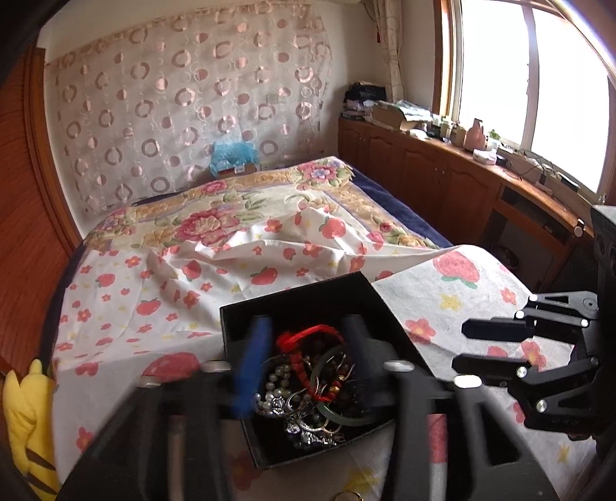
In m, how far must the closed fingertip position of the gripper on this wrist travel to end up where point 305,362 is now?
0.062

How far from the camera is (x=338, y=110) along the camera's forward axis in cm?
177.3

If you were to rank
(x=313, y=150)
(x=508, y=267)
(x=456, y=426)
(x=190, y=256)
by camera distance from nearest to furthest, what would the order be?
(x=456, y=426), (x=190, y=256), (x=508, y=267), (x=313, y=150)

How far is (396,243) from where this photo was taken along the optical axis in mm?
772

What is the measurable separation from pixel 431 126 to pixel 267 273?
5.173 feet

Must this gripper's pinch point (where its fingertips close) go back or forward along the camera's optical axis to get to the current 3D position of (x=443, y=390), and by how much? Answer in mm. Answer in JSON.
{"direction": "back", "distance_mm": 64}

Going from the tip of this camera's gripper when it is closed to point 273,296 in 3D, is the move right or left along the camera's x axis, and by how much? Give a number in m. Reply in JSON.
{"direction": "left", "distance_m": 0.027}

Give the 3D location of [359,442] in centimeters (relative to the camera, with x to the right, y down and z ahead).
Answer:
(4.0, 14.0, 14.2)

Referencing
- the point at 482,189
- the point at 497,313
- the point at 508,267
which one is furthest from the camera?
the point at 508,267

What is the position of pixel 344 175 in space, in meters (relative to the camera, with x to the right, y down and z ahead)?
(0.190, -0.445, 1.159)

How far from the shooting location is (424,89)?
1.309 meters

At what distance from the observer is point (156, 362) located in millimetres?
186

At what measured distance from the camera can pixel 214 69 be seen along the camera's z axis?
117.6 centimetres

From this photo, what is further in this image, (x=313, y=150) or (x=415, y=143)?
(x=313, y=150)

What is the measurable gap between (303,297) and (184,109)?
1791 millimetres

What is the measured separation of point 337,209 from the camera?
944 millimetres

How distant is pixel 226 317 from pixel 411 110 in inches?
66.78

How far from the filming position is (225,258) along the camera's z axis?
673 millimetres

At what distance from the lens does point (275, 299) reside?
0.186 meters

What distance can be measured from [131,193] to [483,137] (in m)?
2.499

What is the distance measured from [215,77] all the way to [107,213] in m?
1.349

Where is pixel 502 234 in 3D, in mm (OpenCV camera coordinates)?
(1319, -185, 1197)

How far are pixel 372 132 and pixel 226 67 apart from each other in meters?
1.209

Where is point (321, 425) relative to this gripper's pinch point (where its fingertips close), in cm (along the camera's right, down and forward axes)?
(1.0, 8.4, 1.2)

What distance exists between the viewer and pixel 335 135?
1.917 metres

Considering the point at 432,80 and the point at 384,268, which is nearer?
the point at 384,268

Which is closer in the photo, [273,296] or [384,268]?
[273,296]
